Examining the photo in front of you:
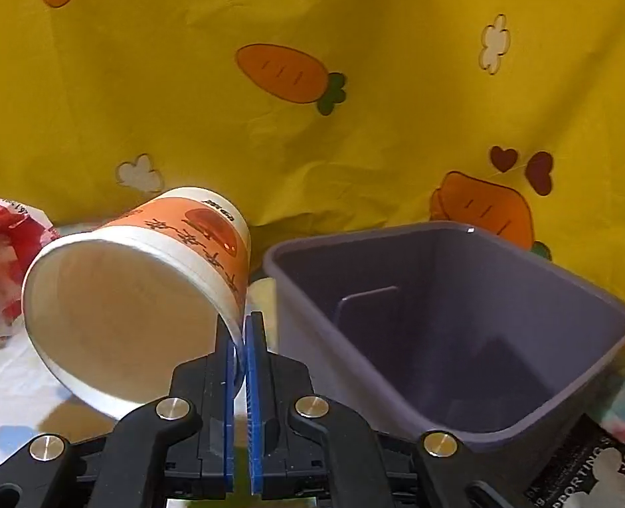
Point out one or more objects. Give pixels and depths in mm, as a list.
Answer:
- paper cup (141, 299): 134 mm

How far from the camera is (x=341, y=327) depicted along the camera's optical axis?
0.379 metres

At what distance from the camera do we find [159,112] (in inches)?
18.95

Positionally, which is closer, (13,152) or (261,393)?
(261,393)

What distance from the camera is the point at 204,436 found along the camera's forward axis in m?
0.074

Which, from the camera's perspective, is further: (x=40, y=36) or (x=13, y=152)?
(x=13, y=152)

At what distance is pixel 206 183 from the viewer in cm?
54.3

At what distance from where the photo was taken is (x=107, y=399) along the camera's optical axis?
0.120m

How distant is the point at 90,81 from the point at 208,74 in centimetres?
17.4

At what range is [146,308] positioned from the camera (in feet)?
0.441

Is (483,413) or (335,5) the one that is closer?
(483,413)

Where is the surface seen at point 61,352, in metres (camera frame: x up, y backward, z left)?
(-0.035, -0.115, 0.082)

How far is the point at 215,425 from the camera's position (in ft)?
0.254

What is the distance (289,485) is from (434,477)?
0.088 ft

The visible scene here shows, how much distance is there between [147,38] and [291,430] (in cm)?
53.2

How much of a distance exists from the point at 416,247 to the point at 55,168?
0.441 meters

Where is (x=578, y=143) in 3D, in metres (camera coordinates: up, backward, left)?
(0.108, -0.357, -0.289)

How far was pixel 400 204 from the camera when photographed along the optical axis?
635 mm
